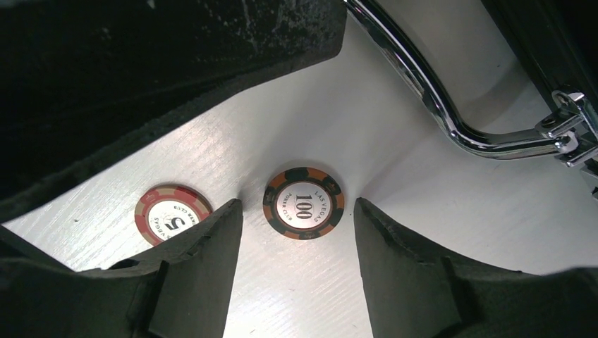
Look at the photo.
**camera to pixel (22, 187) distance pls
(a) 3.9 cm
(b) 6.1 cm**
(a)

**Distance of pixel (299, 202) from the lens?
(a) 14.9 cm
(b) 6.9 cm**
(a)

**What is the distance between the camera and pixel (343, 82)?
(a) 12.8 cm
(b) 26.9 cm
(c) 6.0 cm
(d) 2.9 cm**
(a)

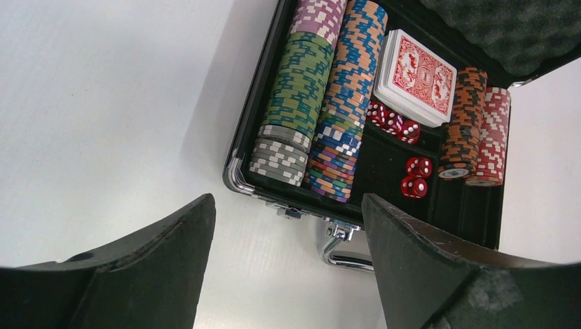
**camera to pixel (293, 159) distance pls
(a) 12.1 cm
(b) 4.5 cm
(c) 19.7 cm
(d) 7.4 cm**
(c)

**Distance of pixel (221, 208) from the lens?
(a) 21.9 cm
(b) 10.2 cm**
(a)

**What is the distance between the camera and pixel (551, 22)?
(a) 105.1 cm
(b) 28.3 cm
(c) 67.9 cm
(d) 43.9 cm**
(b)

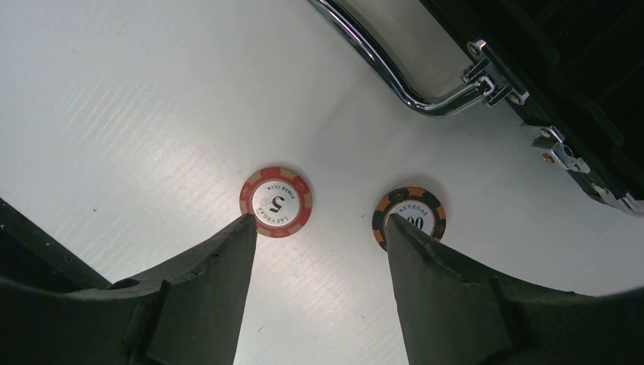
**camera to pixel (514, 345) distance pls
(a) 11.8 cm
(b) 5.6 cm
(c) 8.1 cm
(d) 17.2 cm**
(b)

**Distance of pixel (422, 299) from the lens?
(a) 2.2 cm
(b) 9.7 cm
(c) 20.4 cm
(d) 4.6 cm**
(b)

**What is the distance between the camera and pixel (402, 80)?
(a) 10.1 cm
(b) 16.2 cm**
(b)

